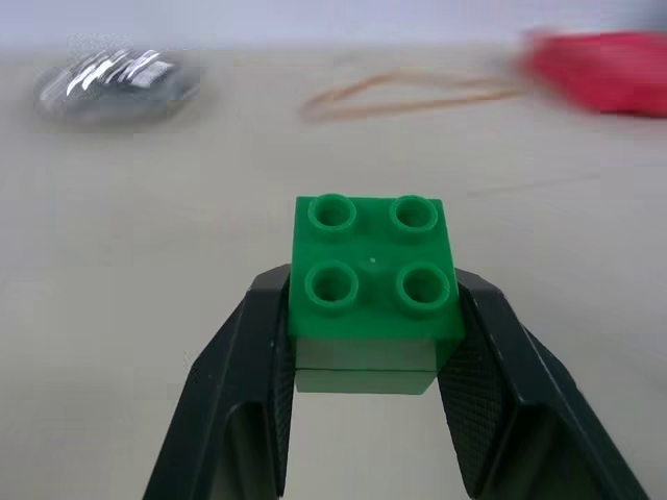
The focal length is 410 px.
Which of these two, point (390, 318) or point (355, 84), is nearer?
point (390, 318)

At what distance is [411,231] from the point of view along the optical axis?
0.265 feet

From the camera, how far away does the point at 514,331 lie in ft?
0.220

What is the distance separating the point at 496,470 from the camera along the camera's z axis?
64 millimetres

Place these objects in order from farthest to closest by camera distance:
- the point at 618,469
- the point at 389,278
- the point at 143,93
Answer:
1. the point at 143,93
2. the point at 389,278
3. the point at 618,469

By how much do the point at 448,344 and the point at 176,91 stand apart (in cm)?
45.3

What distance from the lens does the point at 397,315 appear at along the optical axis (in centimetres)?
7.5

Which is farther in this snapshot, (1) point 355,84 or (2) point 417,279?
(1) point 355,84

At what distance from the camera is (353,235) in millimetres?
84

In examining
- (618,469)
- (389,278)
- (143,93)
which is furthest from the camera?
(143,93)

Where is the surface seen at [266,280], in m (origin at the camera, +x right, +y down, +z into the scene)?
(-0.013, 0.006, 0.081)

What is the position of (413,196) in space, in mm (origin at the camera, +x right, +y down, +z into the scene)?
(16, -11, 83)

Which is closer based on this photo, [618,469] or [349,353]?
[618,469]

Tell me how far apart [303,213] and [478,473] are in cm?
5.7

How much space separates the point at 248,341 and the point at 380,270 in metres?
0.029

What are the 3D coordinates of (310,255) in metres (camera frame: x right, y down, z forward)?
(-0.005, 0.001, 0.081)

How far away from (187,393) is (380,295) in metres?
0.037

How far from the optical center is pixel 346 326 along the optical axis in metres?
0.073

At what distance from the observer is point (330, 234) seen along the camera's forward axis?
0.082 metres

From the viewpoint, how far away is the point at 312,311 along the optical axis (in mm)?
75

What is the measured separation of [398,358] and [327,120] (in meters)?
0.376

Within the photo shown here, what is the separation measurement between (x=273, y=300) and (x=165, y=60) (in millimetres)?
542

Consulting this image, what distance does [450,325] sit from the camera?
0.242 ft
